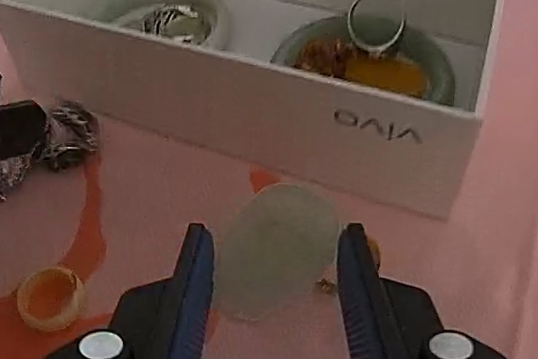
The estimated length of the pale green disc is 3.7 cm.
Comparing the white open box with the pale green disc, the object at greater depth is the white open box.
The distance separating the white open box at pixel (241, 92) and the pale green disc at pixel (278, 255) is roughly 6.0 cm.
